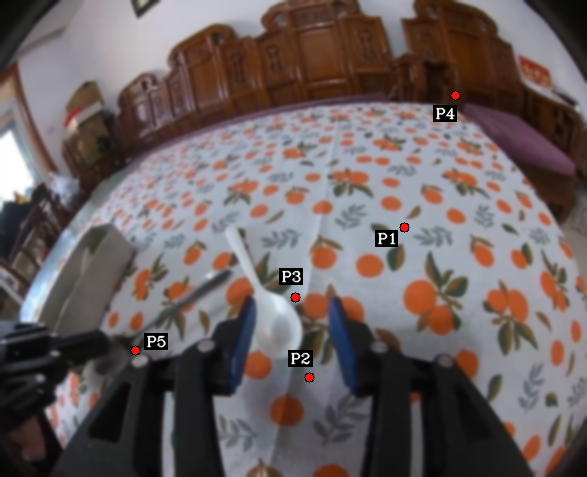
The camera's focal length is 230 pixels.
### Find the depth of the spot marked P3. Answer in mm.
163 mm

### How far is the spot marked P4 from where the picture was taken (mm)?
400 mm

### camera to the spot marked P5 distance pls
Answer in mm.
159 mm

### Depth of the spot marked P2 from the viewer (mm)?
122 mm

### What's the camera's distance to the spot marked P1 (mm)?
180 mm

